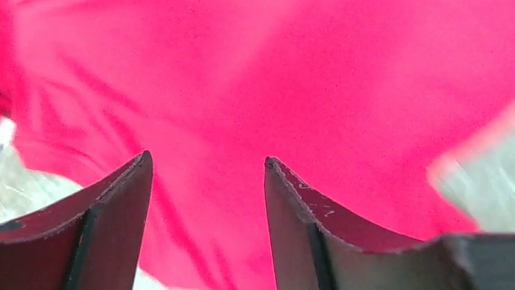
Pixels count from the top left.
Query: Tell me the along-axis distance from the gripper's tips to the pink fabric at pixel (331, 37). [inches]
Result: approx. 7.2 inches
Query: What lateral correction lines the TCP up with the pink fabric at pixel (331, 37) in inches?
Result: 4.0 inches right
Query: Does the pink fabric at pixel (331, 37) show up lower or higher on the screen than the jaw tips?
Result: higher
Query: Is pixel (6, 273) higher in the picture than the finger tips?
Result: no
